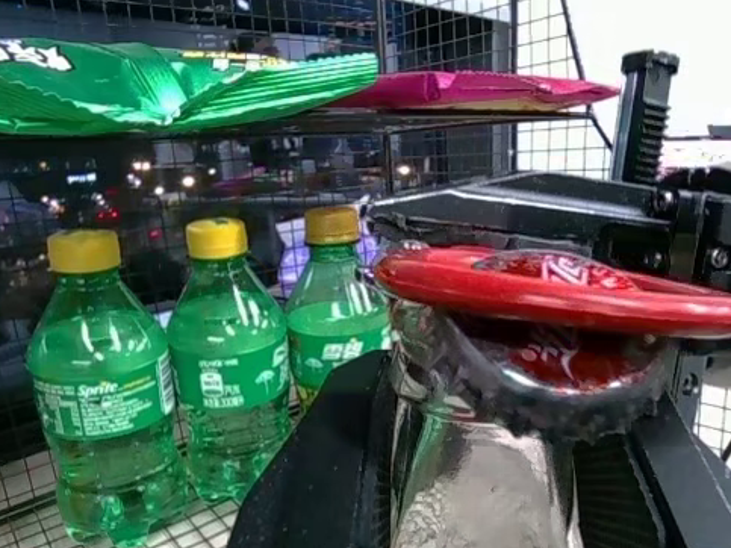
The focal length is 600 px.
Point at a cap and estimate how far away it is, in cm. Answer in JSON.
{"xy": [77, 250], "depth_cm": 26.3}
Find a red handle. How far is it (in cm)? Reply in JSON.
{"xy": [541, 286], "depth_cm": 5.7}
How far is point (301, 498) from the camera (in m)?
0.064
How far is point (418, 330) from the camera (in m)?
0.068
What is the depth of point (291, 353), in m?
0.341
